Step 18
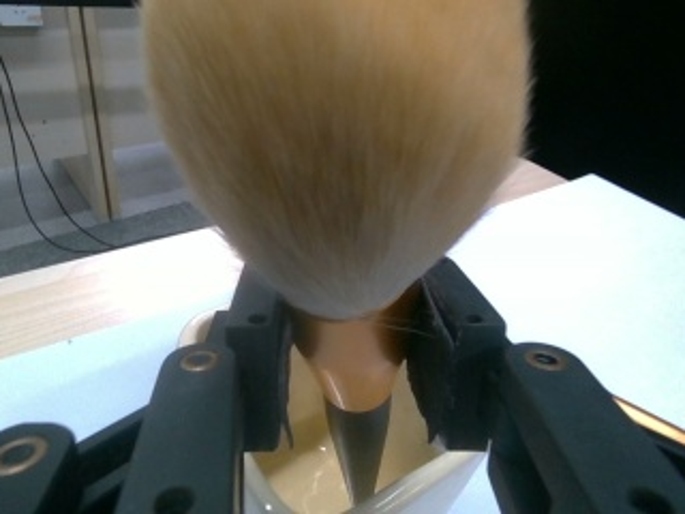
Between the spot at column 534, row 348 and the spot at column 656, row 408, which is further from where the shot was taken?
The spot at column 656, row 408
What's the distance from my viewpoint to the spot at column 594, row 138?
43.0 inches
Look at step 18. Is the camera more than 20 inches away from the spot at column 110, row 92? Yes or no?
Yes
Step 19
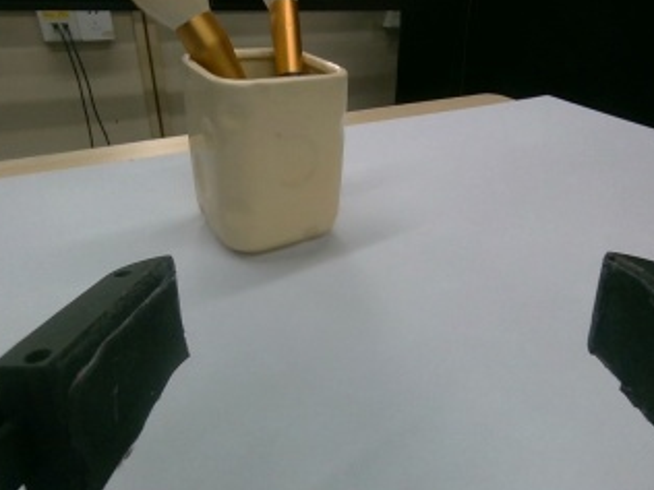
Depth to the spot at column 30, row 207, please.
12.8 inches
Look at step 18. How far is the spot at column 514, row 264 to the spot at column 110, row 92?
47.0 inches
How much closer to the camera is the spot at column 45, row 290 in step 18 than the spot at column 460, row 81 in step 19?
48.2 inches
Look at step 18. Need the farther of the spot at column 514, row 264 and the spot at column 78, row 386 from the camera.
The spot at column 514, row 264
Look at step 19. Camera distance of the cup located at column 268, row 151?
9.8 inches
